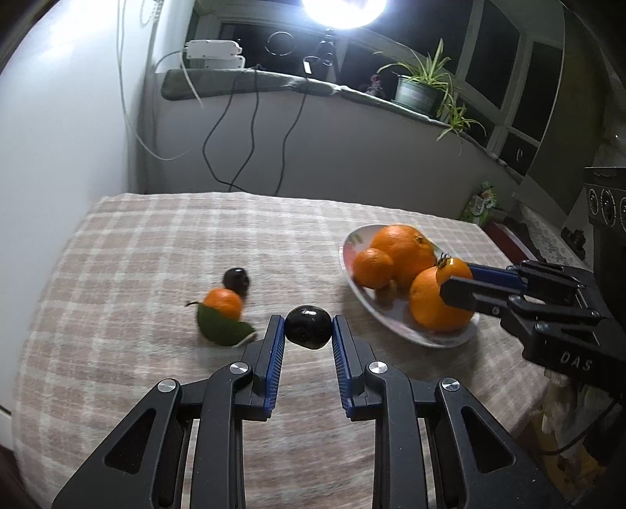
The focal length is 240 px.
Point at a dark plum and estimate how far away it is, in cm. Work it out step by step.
Pixel: (307, 328)
Edge pixels: (301, 346), (316, 306)
Span in the image = √((316 - 301)² + (346 - 306)²) = 43 px
Actual span ≈ 2.2 cm
Distance from the camera = focal length × actual span / span in the image = 240 × 2.2 / 43 = 12.3 cm
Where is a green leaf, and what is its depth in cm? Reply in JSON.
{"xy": [222, 327], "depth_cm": 16.3}
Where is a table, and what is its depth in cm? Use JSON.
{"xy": [156, 243], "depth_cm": 23.3}
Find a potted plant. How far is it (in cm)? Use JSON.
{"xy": [416, 91], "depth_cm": 56.4}
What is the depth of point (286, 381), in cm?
16.2
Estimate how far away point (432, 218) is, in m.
0.453
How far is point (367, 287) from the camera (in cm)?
21.2
